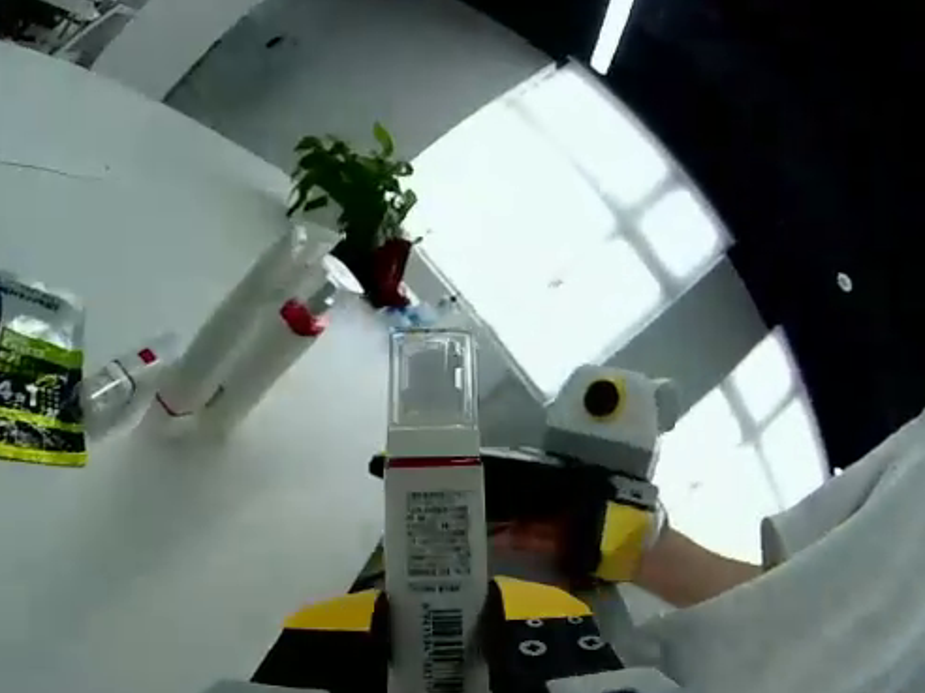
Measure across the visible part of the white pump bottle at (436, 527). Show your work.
True size ≈ 2.9 cm
Edges: (383, 529), (485, 527)
Size in the image = √((485 - 383)² + (529 - 527)²) = 102 px
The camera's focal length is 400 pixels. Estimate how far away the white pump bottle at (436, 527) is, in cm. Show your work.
Depth = focal length · true size / size in the image = 400 · 2.9 / 102 = 11.4 cm
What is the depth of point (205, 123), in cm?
225.5
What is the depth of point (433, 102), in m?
2.12
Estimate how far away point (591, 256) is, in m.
2.26
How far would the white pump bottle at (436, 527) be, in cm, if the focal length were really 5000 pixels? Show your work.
Depth = focal length · true size / size in the image = 5000 · 2.9 / 102 = 142.2 cm
